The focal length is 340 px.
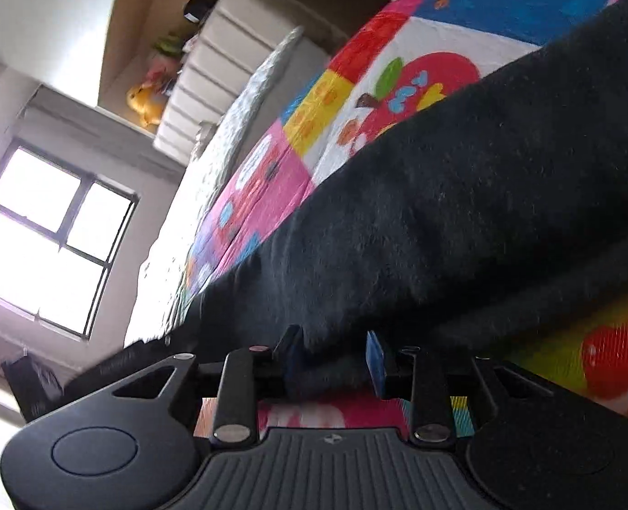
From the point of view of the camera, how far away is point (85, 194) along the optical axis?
7.877 ft

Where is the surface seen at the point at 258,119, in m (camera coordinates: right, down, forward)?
(-0.159, -0.381, 0.907)

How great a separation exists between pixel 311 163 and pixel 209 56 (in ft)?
4.350

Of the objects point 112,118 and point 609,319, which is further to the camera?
point 112,118

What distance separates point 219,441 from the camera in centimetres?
5.5

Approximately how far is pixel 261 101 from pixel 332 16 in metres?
0.615

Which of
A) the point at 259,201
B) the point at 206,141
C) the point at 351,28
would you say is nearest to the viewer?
the point at 259,201

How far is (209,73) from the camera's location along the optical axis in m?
1.381

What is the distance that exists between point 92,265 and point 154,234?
62.2cm

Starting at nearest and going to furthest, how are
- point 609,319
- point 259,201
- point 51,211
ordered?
point 609,319 → point 259,201 → point 51,211

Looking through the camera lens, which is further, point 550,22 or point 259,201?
point 259,201

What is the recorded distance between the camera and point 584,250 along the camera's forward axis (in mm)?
89

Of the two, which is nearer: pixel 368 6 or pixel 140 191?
pixel 368 6

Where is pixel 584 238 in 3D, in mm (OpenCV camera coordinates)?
(91, -5, 88)

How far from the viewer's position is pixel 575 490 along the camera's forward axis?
0.103 feet

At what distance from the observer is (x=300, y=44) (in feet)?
3.448

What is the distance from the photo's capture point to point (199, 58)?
1308 mm

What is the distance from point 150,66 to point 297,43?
1220mm

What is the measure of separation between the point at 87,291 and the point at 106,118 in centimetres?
146.2

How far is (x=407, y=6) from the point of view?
284 mm

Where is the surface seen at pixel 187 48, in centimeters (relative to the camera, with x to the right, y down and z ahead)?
(-65.6, -104.2, 142.3)

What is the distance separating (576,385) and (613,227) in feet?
0.180

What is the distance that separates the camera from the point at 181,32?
164.5 cm
